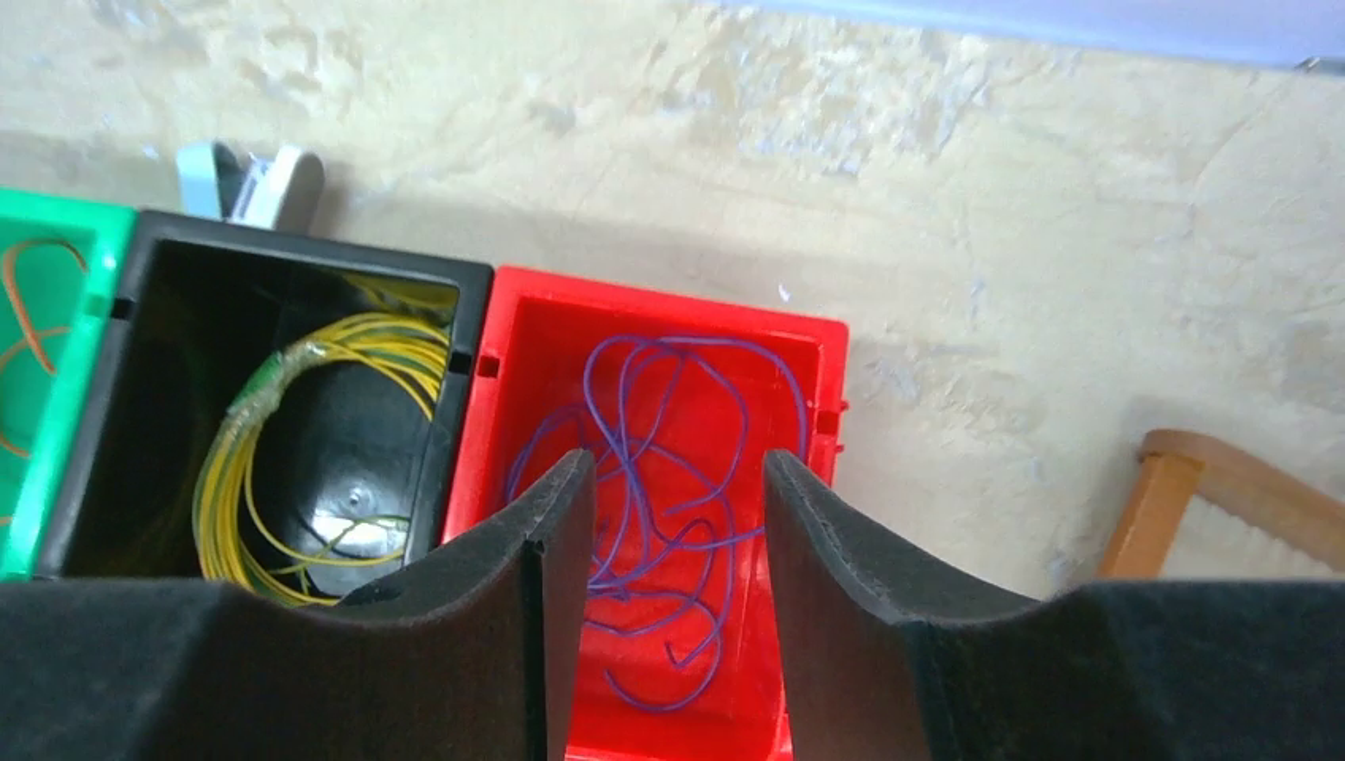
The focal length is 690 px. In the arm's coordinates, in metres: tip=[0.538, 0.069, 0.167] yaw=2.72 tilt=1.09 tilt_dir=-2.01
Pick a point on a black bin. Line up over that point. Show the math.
Black bin: pixel (230, 289)
Going straight down, the gripper lands at: (670, 495)
Offset right in the picture ≈ -0.168 m
Offset up in the picture ≈ 0.076 m
Picture right, in the arm's axes = (cos(yaw), sin(yaw)) = (cos(2.72), sin(2.72)) = (-0.912, 0.409)
Picture up, in the arm's axes = (-sin(yaw), cos(yaw)) = (-0.409, -0.912)
Move = offset right * picture right + offset up * picture up = -0.168 * (-0.912, 0.409) + 0.076 * (-0.409, -0.912) = (0.122, -0.138) m
Goal = tip + move = (0.538, 0.069) + (0.122, -0.138) = (0.660, -0.069) m
Length of the move = sqrt(0.122^2 + (-0.138)^2) = 0.184 m
Lined up before moving (within 0.02 m)? 0.184 >= 0.02, so no
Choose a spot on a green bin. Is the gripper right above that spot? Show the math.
Green bin: pixel (43, 273)
Going straight down, the gripper lands at: (670, 495)
Offset right in the picture ≈ -0.267 m
Offset up in the picture ≈ 0.094 m
Picture right, in the arm's axes = (cos(yaw), sin(yaw)) = (cos(2.72), sin(2.72)) = (-0.912, 0.409)
Picture up, in the arm's axes = (-sin(yaw), cos(yaw)) = (-0.409, -0.912)
Move = offset right * picture right + offset up * picture up = -0.267 * (-0.912, 0.409) + 0.094 * (-0.409, -0.912) = (0.205, -0.195) m
Goal = tip + move = (0.538, 0.069) + (0.205, -0.195) = (0.743, -0.126) m
Length of the move = sqrt(0.205^2 + (-0.195)^2) = 0.283 m
Lined up (within 0.02 m)? 0.283 >= 0.02, so no
